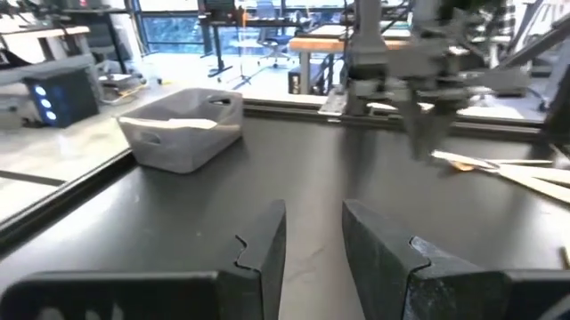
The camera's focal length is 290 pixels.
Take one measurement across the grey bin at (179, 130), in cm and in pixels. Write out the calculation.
Real size ≈ 20.7 cm
Edges: (133, 152), (242, 109)
Apparent size = √((242 − 133)² + (152 − 109)²) = 117 px
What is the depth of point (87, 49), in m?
3.21
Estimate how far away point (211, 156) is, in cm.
50.1
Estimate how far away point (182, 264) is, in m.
0.31
